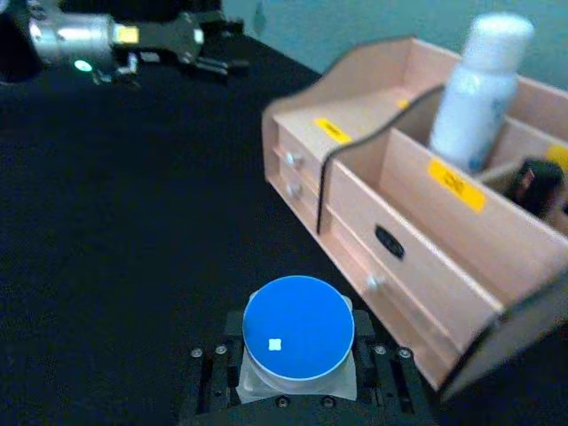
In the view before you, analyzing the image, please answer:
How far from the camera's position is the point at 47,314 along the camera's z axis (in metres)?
0.28

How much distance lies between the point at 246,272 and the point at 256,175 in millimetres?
147

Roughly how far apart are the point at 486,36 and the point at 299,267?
0.22m

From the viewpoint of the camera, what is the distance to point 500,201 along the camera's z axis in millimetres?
220

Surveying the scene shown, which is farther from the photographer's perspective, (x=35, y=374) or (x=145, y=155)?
(x=145, y=155)

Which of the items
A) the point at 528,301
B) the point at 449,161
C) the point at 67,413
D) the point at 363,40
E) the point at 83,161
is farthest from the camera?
the point at 363,40

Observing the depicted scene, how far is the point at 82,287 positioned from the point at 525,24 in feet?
1.24

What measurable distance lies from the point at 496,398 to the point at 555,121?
21.7 centimetres

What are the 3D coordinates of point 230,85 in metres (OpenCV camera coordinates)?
(-0.093, -0.231, 0.631)

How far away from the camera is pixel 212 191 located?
0.40m

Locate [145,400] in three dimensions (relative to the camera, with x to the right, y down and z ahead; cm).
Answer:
(-9.0, 12.4, 23.0)

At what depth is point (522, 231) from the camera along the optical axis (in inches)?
8.34

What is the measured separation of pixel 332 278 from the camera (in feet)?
1.00

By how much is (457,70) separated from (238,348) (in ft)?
0.75

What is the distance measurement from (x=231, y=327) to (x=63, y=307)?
212 millimetres

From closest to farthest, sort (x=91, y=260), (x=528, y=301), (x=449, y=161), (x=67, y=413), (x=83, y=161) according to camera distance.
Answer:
(x=528, y=301)
(x=67, y=413)
(x=449, y=161)
(x=91, y=260)
(x=83, y=161)

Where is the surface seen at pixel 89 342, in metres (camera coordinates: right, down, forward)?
(-0.145, 0.097, 0.261)

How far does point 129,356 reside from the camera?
0.25 metres

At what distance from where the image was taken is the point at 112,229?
351mm

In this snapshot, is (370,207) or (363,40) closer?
(370,207)

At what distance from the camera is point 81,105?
1.871 ft

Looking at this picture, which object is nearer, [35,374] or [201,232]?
[35,374]

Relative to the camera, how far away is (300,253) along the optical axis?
32.8 cm
